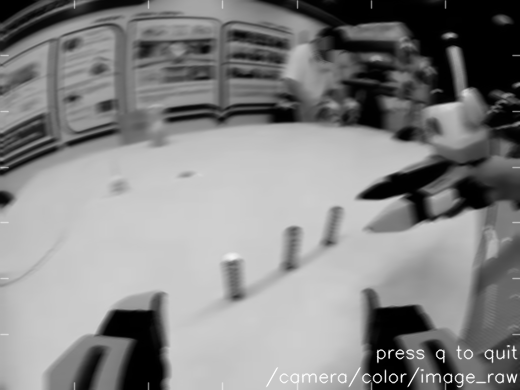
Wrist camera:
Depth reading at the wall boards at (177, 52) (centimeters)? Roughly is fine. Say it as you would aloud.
one hundred sixty-three centimetres
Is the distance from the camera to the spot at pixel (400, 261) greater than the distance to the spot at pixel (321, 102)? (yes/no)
no
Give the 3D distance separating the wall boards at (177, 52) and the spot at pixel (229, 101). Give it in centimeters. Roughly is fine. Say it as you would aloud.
eighty-four centimetres
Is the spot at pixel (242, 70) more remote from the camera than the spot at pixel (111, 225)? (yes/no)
yes
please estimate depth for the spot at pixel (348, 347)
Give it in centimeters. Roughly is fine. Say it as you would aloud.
fourteen centimetres
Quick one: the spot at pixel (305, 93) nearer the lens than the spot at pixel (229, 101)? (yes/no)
yes
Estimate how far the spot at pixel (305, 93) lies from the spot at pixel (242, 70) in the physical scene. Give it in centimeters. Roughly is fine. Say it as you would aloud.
one hundred nineteen centimetres
